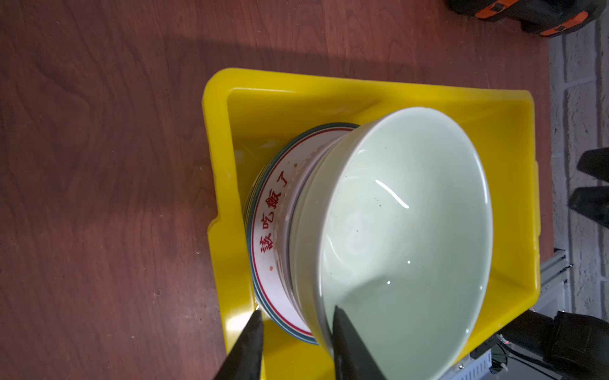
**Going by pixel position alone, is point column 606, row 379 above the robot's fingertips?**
No.

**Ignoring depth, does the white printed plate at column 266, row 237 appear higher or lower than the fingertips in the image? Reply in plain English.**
In the image, the white printed plate at column 266, row 237 appears higher than the fingertips.

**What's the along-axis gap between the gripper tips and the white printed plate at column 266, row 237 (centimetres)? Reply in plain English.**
The along-axis distance from the fingertips to the white printed plate at column 266, row 237 works out to 8.7 cm.

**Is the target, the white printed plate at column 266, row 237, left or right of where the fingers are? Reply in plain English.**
Compared with the jaws, the white printed plate at column 266, row 237 is off to the left.

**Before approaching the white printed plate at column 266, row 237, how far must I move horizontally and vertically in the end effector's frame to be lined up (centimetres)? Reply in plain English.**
To line the gripper up with the white printed plate at column 266, row 237 in its own frame, it should move 2.6 cm to the left and 2.1 cm down.

